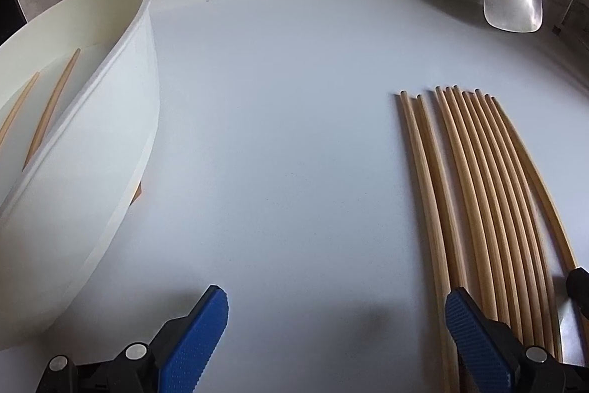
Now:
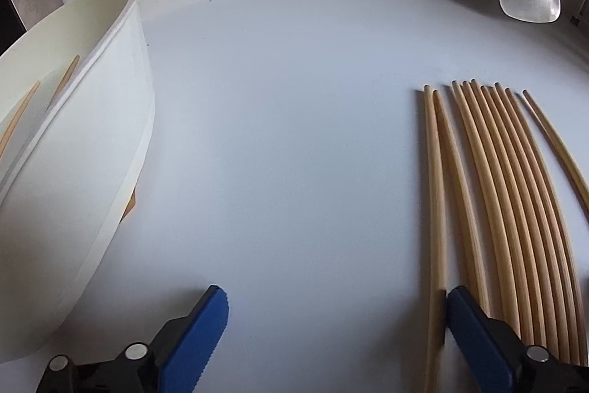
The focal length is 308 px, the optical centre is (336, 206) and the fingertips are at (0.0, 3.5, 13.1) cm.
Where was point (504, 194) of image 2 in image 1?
[483, 196]
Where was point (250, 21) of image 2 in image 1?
[248, 24]
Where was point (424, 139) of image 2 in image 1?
[409, 144]
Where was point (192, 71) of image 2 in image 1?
[194, 70]
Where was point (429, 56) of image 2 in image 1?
[414, 63]
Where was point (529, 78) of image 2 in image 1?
[509, 85]
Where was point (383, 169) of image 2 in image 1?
[371, 171]
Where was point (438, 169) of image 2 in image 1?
[421, 172]
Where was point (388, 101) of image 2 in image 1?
[375, 106]
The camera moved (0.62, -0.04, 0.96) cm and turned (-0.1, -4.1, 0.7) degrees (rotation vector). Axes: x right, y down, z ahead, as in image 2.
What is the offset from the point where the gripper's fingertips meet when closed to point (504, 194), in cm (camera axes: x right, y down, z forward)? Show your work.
Match in image 1: (483, 196)
Lens distortion: too large to triangulate
Estimated depth ≈ 13.6 cm
Right of the camera ≈ 8.3 cm
Down from the camera ≈ -0.6 cm
Offset = (right, down, depth) - fingertips = (8.3, -0.6, 13.6) - (0.0, 3.5, 13.1) = (8.3, -4.1, 0.5) cm
Would closing now pinch that exact spot? no
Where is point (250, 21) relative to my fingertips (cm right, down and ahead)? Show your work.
Match in image 1: (248, 24)
Lens distortion: too large to triangulate
Estimated depth ≈ 22.3 cm
Right of the camera ≈ -7.4 cm
Down from the camera ≈ -15.9 cm
Offset = (right, down, depth) - fingertips = (-7.4, -15.9, 22.3) - (0.0, 3.5, 13.1) = (-7.4, -19.4, 9.2) cm
Would closing now pinch that exact spot? no
